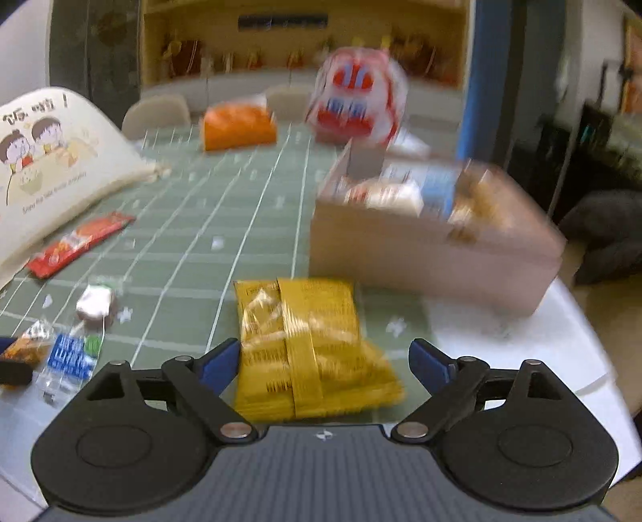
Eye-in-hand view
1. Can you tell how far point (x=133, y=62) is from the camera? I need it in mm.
1114 millimeters
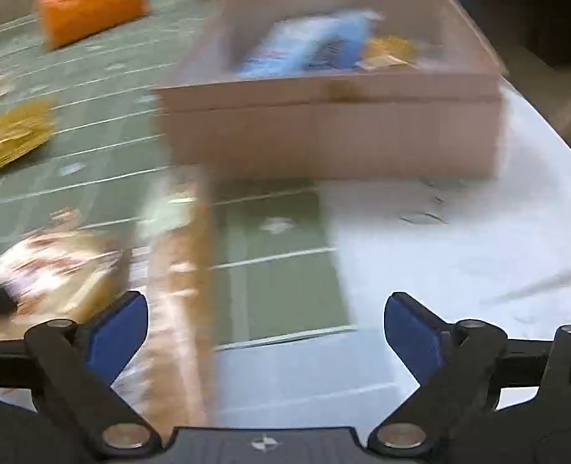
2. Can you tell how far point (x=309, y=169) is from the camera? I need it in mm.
270 millimeters
